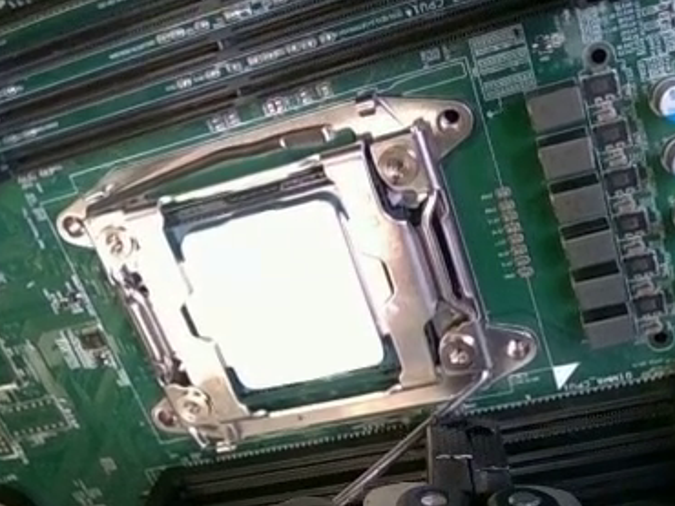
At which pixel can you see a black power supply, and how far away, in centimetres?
There isn't a black power supply in this view.
